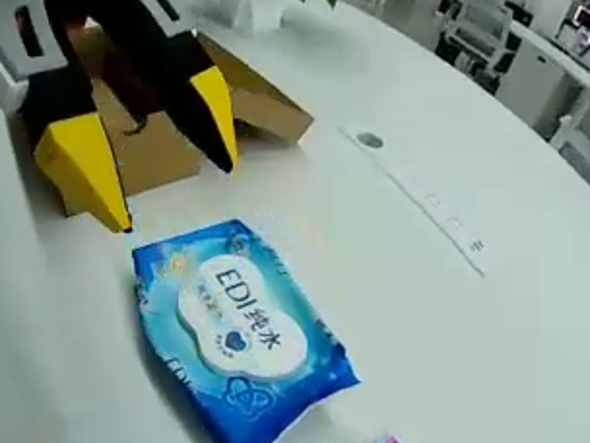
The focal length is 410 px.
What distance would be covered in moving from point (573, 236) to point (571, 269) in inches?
4.09

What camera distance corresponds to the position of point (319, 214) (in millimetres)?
442

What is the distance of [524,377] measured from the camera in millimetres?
359

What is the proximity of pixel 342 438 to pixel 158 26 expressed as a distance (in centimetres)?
29.1

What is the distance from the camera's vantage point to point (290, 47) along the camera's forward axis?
0.792m

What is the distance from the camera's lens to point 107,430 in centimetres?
23.6

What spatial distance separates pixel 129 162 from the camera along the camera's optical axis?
367 mm

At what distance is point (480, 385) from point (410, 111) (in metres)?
0.507

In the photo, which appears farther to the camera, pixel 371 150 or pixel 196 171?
pixel 371 150

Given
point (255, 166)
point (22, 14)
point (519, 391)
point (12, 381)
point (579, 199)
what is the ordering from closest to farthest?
point (22, 14)
point (12, 381)
point (519, 391)
point (255, 166)
point (579, 199)

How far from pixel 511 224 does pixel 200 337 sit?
1.571ft

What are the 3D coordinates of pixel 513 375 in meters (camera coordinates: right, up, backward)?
(0.230, -0.146, -0.356)

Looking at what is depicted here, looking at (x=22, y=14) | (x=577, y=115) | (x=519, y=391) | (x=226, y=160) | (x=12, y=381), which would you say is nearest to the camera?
(x=22, y=14)

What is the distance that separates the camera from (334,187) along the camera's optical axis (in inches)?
19.01

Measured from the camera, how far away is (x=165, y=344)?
26.1cm

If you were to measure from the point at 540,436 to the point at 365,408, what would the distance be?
20.2 centimetres

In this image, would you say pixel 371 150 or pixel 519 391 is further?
pixel 371 150

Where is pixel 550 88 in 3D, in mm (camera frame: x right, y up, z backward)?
(1860, 1052, -2463)

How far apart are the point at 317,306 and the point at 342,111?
1.227 feet

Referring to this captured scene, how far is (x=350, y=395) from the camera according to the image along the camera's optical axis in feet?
0.993

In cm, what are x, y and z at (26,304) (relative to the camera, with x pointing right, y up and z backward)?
(-22.5, -6.1, -28.5)

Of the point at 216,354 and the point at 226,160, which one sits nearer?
the point at 226,160

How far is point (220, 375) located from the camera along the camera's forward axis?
0.250 metres
